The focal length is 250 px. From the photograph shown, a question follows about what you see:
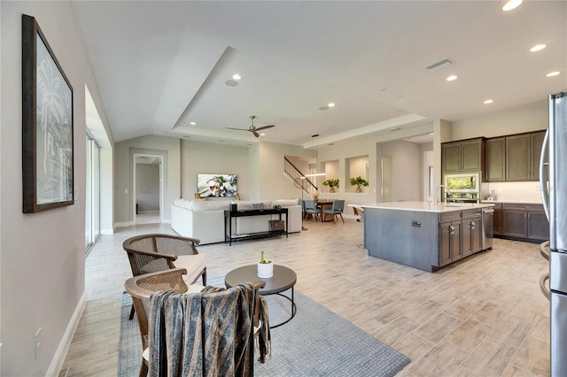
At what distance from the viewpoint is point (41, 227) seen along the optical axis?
1455 millimetres

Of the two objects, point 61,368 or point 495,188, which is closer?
point 61,368

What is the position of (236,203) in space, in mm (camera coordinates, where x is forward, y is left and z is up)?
(5578, 1061, -327)

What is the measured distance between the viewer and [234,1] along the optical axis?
7.56 ft

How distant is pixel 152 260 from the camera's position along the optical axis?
2240 millimetres

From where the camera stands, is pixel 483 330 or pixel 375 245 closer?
pixel 483 330

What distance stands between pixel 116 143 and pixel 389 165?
373 inches

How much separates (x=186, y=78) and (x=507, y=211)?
23.8 ft

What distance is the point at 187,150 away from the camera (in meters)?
9.03

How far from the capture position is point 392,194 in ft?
31.3

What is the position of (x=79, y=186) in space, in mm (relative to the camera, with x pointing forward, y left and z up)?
(2404, 1970, 21)

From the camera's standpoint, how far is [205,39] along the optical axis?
9.74 feet

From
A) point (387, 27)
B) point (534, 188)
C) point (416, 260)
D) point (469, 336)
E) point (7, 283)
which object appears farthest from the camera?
point (534, 188)

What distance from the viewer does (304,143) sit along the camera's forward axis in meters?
10.6

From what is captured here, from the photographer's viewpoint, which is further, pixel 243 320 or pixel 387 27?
pixel 387 27

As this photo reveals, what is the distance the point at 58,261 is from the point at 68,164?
75cm

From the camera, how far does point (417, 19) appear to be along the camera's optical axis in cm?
265

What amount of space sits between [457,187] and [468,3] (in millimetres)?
5144

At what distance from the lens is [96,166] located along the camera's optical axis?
6379 mm

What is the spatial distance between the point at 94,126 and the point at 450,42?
18.9 feet

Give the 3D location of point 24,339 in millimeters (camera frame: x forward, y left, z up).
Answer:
(1213, 1261, -735)

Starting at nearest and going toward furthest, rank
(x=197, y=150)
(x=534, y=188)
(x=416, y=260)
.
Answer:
1. (x=416, y=260)
2. (x=534, y=188)
3. (x=197, y=150)

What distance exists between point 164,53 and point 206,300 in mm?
3235
